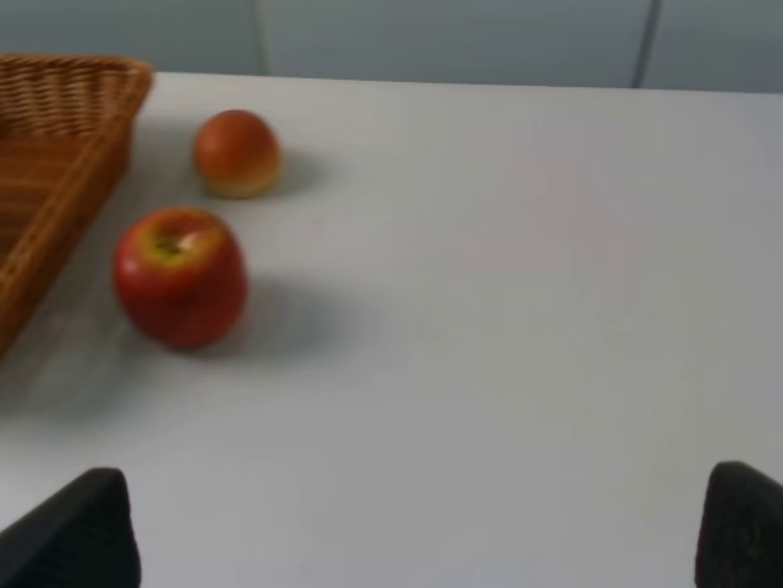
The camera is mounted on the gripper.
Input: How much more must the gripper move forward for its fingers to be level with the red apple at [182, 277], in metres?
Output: approx. 0.300 m
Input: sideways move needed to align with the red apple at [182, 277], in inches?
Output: 4.8 in to the left
